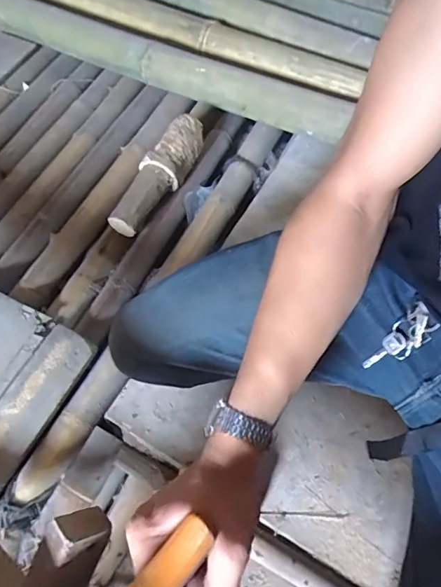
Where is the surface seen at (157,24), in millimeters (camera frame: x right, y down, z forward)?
(-136, -583, 962)

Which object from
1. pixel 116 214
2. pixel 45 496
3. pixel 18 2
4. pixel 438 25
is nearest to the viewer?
pixel 438 25

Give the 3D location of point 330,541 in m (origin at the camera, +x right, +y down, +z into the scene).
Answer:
(0.147, 0.329, 0.611)

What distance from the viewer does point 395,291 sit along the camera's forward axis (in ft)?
1.50

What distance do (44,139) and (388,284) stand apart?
80.5 centimetres

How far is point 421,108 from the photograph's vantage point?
0.29m

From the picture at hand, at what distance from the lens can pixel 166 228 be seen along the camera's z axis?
825 millimetres

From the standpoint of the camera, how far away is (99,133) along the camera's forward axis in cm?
93.3

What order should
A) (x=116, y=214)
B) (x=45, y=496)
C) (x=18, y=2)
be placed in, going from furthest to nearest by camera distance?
(x=18, y=2)
(x=116, y=214)
(x=45, y=496)

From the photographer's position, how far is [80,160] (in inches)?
35.57

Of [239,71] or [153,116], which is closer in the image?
[239,71]

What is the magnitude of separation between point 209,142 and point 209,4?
341 millimetres

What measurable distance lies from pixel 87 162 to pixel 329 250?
0.69 metres

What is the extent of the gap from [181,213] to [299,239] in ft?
1.67

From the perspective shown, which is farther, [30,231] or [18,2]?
[18,2]

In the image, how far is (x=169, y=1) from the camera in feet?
3.34

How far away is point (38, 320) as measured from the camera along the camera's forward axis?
0.73m

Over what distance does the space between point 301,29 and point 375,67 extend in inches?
29.66

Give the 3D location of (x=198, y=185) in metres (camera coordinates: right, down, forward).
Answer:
(-0.042, -0.208, 0.869)

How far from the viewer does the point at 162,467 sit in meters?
0.65

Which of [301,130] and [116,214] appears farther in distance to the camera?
[301,130]

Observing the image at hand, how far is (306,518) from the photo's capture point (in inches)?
24.54

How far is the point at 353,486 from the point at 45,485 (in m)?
0.43
